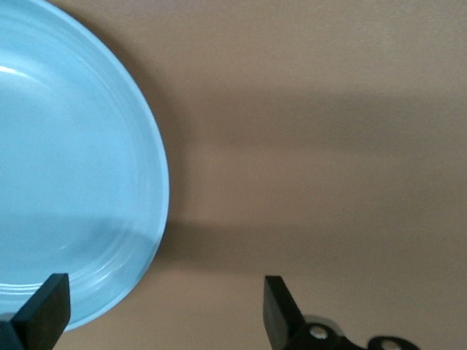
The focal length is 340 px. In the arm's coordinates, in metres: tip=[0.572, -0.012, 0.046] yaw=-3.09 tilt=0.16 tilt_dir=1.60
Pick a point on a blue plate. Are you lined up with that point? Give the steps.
Blue plate: pixel (37, 178)
Where the gripper would land: (174, 236)
Error right in the picture ≈ -0.076 m
Error up in the picture ≈ 0.039 m
Picture right, in the arm's axes = (cos(yaw), sin(yaw)) = (cos(-3.09), sin(-3.09)) = (-0.999, -0.052)
Picture up, in the arm's axes = (-sin(yaw), cos(yaw)) = (0.052, -0.999)
Move = error right × picture right + error up × picture up = -0.076 × (-0.999, -0.052) + 0.039 × (0.052, -0.999) = (0.078, -0.035) m
Goal = tip + move = (0.572, -0.012) + (0.078, -0.035) = (0.650, -0.047) m
Distance to move = √(0.078² + (-0.035)²) = 0.085 m
Lined up (within 0.02 m)? 0.085 ≥ 0.02, so no
